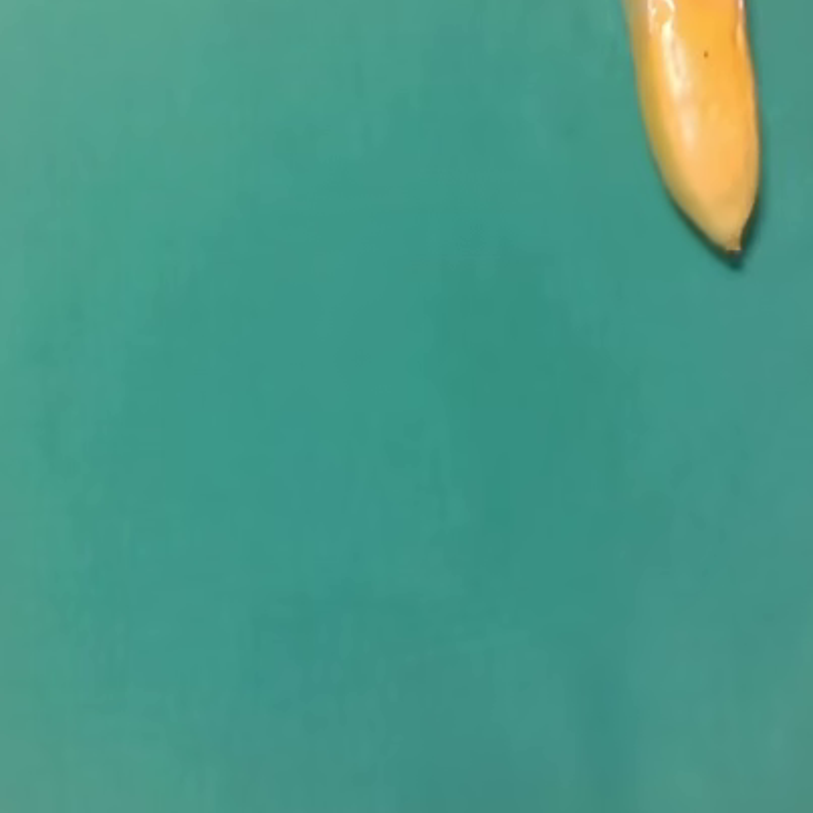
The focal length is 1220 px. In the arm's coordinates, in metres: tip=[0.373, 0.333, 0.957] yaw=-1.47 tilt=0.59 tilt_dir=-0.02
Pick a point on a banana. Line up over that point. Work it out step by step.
Banana: at (694, 67)
Where the gripper would land: (361, 638)
Gap right in the image ≈ 0.096 m
Gap up in the image ≈ 0.160 m
Image right, in the arm's axes = (cos(yaw), sin(yaw)) = (cos(-1.47), sin(-1.47)) = (0.101, -0.995)
Image up, in the arm's axes = (-sin(yaw), cos(yaw)) = (0.995, 0.101)
Move = gap right × image right + gap up × image up = 0.096 × (0.101, -0.995) + 0.160 × (0.995, 0.101) = (0.169, -0.079) m
Target = tip + move = (0.373, 0.333) + (0.169, -0.079) = (0.542, 0.254) m
Distance to move = √(0.169² + (-0.079)²) = 0.187 m
Already lined up (within 0.02 m)? 0.187 ≥ 0.02, so no
